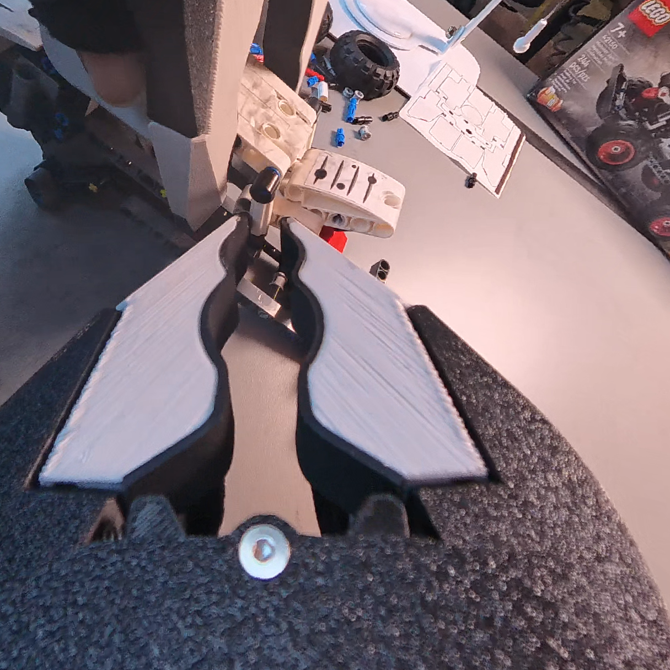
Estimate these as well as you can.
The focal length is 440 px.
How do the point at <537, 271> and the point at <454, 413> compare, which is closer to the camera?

The point at <454, 413>.

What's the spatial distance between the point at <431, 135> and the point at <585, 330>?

183 mm.

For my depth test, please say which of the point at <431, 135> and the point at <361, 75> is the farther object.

The point at <431, 135>.

